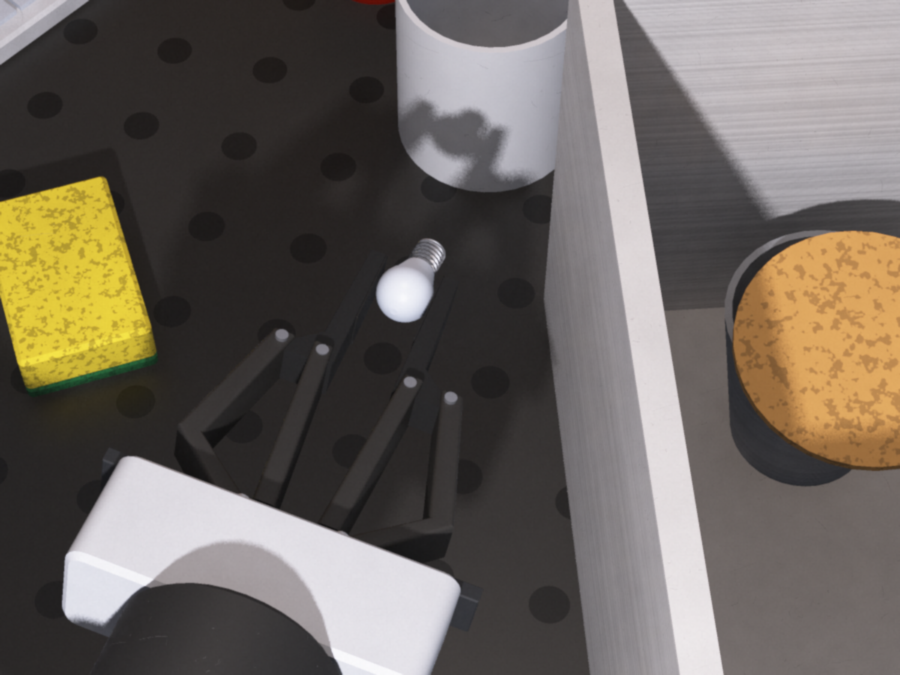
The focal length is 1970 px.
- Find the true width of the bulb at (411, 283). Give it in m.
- ~0.017 m.
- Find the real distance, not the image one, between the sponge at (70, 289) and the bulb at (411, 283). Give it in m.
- ~0.219 m.
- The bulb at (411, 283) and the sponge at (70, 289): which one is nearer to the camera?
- The bulb.
